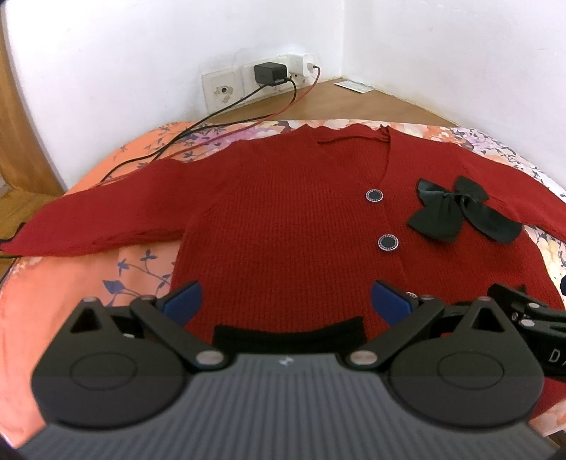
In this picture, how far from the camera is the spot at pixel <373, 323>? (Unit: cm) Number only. 19.9
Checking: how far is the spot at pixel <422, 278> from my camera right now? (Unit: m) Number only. 0.228
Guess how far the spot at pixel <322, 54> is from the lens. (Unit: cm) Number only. 60.0
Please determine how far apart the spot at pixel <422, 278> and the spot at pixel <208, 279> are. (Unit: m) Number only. 0.204
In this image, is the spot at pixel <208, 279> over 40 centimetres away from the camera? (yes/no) no
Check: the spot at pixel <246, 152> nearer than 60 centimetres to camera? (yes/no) yes
